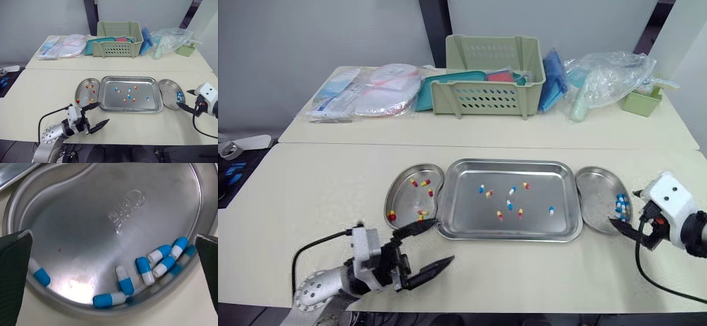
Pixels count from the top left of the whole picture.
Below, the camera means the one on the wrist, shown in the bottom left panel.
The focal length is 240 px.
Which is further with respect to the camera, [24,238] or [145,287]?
[145,287]

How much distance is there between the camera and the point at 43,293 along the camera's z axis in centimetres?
13.2

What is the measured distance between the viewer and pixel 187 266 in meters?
0.17

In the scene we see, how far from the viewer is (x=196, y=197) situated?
0.648 ft

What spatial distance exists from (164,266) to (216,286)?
83 millimetres

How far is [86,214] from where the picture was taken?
17.2cm

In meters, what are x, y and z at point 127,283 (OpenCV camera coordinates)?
(0.012, 0.026, 0.162)

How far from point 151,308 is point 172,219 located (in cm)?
7.3

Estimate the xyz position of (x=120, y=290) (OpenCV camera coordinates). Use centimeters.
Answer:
(0.7, 3.1, 16.5)

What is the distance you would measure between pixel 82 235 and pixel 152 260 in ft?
0.18

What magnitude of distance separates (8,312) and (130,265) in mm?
110

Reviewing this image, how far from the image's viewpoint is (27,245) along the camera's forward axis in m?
0.09

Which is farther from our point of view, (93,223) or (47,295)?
(93,223)

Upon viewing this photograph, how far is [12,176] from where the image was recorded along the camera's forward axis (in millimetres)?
140

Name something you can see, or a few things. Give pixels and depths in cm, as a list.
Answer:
- sorted blue-white capsules (144,270): 16.8 cm

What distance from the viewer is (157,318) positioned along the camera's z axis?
0.17 metres

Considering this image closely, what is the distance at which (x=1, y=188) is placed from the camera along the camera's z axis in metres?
0.14

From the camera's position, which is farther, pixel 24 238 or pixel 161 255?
pixel 161 255
